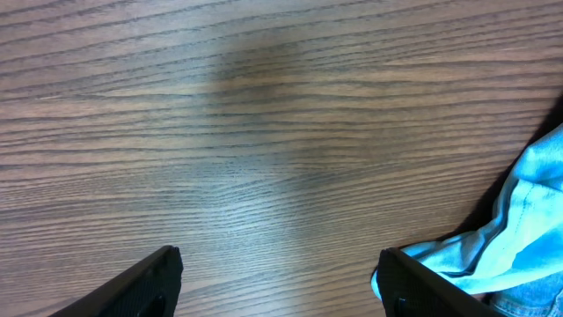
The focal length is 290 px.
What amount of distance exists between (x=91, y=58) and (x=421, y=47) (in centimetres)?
19.9

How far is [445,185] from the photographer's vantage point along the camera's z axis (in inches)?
8.76

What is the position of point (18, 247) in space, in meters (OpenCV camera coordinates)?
(-0.196, 0.068, 0.213)

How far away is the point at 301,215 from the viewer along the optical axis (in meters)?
0.222

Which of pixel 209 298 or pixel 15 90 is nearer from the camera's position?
pixel 15 90

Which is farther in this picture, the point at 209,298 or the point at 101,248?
the point at 209,298

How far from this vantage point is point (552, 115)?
20.5 cm

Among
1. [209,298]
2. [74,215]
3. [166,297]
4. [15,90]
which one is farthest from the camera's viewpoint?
[209,298]

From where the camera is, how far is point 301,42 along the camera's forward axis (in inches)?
6.71

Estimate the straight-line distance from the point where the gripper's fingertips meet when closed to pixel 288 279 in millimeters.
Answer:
171

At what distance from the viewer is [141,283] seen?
0.070m

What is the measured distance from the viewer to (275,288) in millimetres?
253

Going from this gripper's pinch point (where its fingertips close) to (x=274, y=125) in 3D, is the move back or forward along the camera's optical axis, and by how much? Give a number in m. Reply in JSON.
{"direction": "forward", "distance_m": 0.096}

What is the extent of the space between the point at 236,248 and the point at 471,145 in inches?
7.73

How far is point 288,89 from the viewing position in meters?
0.181

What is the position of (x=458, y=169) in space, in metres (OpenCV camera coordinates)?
(0.138, 0.009, 0.217)

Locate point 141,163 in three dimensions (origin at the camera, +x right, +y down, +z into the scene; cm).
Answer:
(-9.4, 0.4, 19.3)

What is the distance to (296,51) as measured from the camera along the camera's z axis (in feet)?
0.566

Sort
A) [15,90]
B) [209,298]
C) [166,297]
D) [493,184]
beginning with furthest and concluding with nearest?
[209,298] → [493,184] → [15,90] → [166,297]

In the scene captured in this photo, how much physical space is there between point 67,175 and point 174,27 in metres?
0.125

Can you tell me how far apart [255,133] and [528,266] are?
0.241m

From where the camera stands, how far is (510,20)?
175 mm

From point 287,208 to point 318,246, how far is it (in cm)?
4.7

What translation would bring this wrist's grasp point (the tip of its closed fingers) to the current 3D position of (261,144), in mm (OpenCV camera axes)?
(-12, -43, 101)

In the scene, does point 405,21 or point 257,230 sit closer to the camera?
point 405,21

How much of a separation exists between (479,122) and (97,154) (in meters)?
0.266

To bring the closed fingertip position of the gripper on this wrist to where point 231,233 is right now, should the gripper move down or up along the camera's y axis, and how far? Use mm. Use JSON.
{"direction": "down", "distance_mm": 25}
